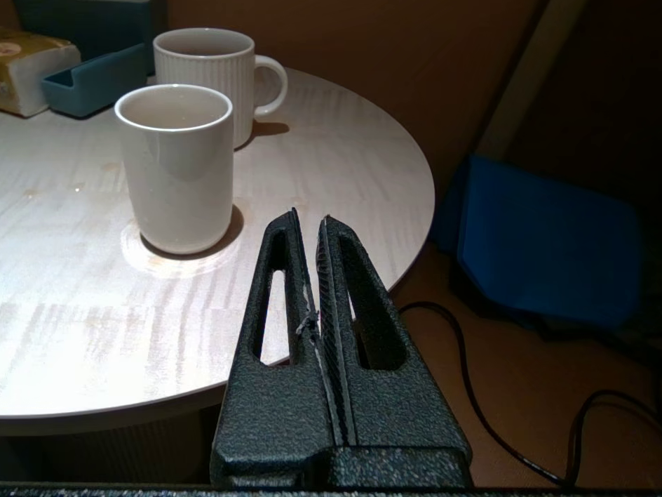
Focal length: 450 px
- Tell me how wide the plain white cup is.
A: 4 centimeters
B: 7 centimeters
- B: 7 centimeters
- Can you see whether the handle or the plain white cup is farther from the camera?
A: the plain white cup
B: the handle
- B: the handle
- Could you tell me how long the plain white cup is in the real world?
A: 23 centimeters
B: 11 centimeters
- B: 11 centimeters
